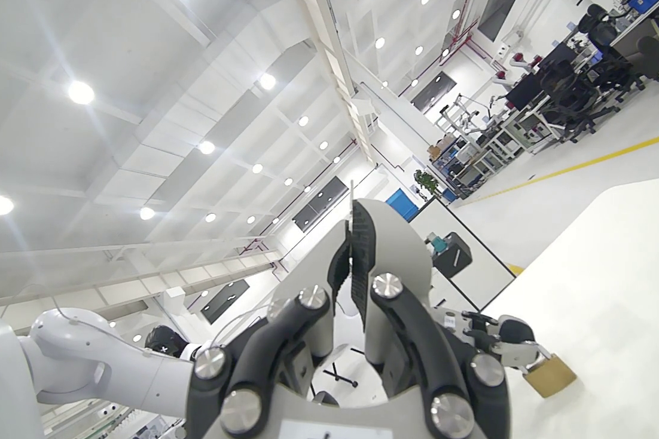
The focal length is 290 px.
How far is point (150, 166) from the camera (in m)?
3.396
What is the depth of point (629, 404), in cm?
22.6
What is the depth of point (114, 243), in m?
3.983
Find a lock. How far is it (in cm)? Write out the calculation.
Position in the image: (551, 373)
Endpoints: (532, 387), (560, 359)
Apparent size = sqrt((560 - 532)^2 + (387 - 359)^2) = 40 px
True size: about 4.4 cm
Distance from the camera = focal length * true size / apparent size = 290 * 4.4 / 40 = 31.9 cm
